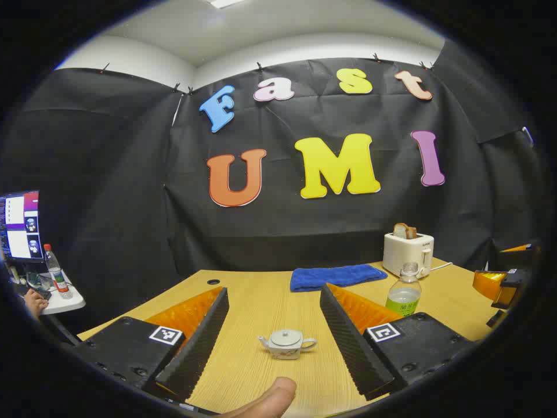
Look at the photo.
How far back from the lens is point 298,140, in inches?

30.3 inches or so.

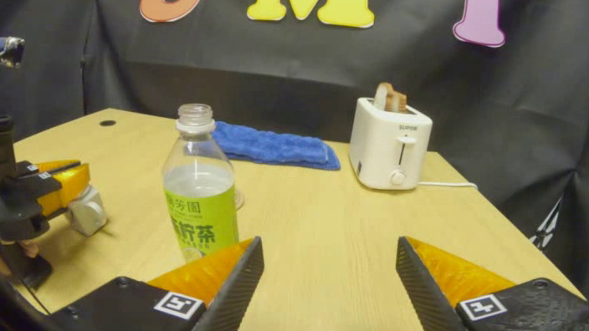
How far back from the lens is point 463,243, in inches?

13.2 inches or so.

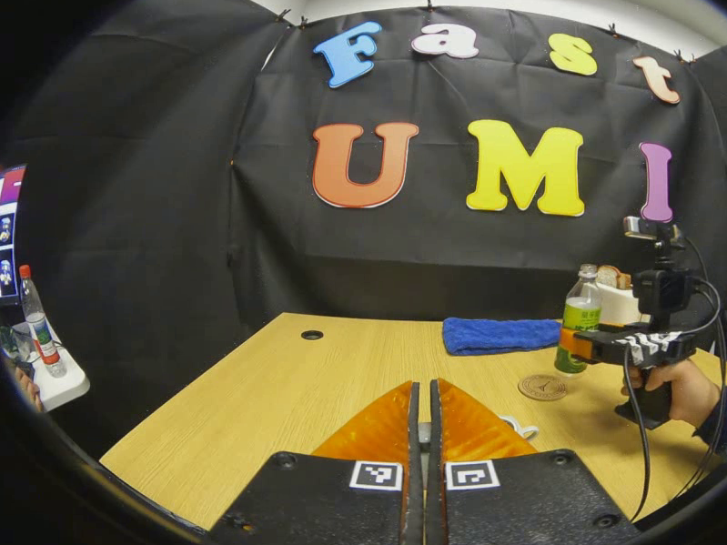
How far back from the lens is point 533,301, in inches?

26.6 inches or so.

